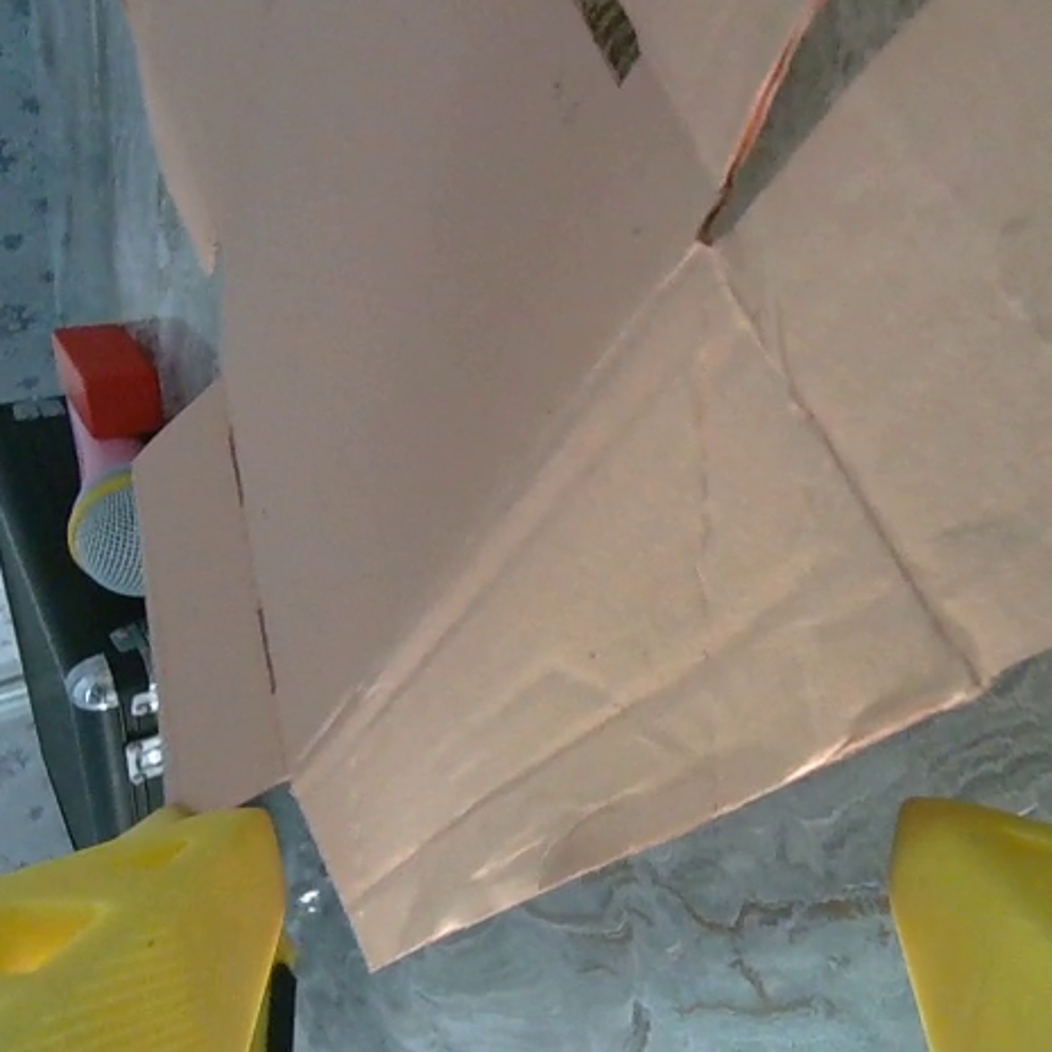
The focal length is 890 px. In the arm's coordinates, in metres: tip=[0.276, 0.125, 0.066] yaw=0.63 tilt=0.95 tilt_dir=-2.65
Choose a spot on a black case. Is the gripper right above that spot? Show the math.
Black case: at (84, 648)
Spot straight below the gripper: (880, 697)
Offset right in the picture: about -0.305 m
Offset up in the picture: about -0.094 m, ignoring height (the point only appears above the landing spot because of the viewpoint)
Picture right, in the arm's axes = (cos(yaw), sin(yaw)) = (cos(0.63), sin(0.63)) = (0.808, 0.589)
Picture up, in the arm's axes = (-sin(yaw), cos(yaw)) = (-0.589, 0.808)
Move = offset right * picture right + offset up * picture up = -0.305 * (0.808, 0.589) + (-0.094) * (-0.589, 0.808) = (-0.191, -0.256) m
Goal = tip + move = (0.276, 0.125) + (-0.191, -0.256) = (0.085, -0.131) m
Length of the move = sqrt((-0.191)^2 + (-0.256)^2) = 0.319 m
Lined up (within 0.02 m)? 0.319 >= 0.02, so no
